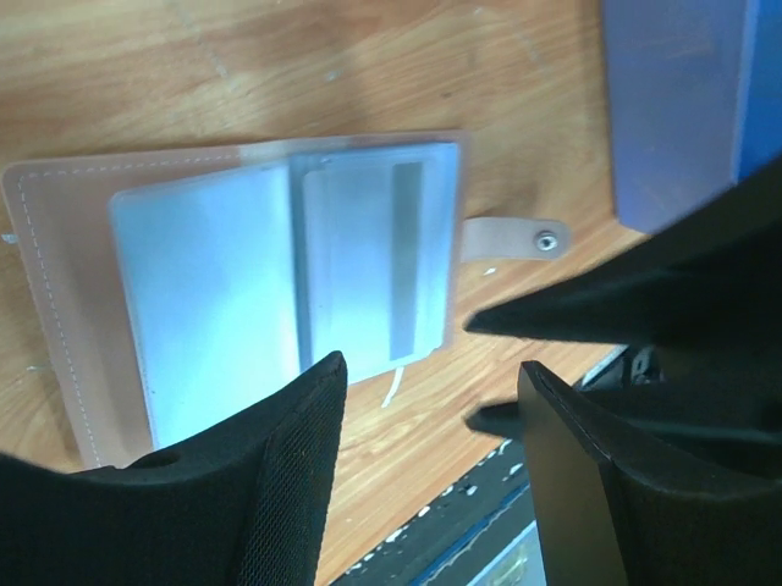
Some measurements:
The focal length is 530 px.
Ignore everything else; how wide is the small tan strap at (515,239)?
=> 0.02 m
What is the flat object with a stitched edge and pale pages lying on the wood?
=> It is an open notebook with a stitched cover.
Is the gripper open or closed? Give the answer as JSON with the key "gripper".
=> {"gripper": "open"}
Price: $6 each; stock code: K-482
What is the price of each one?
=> $6 each
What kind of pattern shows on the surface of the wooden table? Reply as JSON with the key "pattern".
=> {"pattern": "wood grain"}
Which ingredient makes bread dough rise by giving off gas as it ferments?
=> Yeast
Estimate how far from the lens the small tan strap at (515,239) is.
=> 0.27 m
